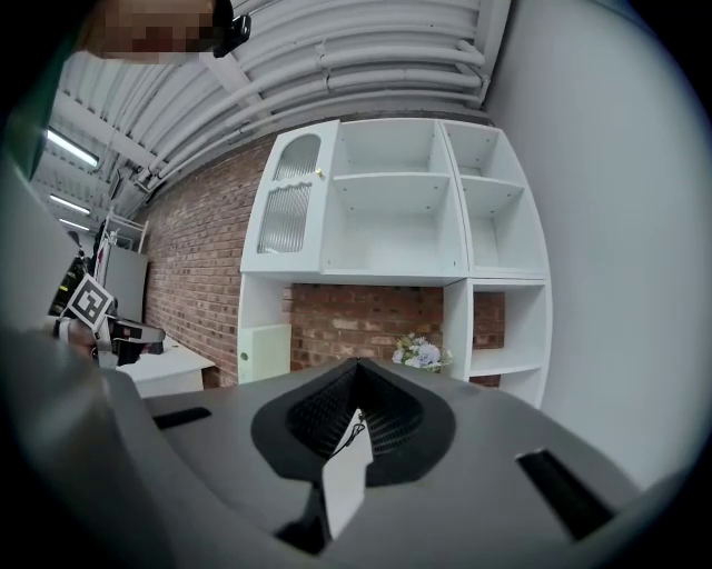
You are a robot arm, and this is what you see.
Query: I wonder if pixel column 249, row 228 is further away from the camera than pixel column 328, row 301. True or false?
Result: false
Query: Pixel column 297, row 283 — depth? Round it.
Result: ~82 cm
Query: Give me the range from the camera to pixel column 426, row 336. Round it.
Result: ~68 cm
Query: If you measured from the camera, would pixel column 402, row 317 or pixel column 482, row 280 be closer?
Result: pixel column 482, row 280
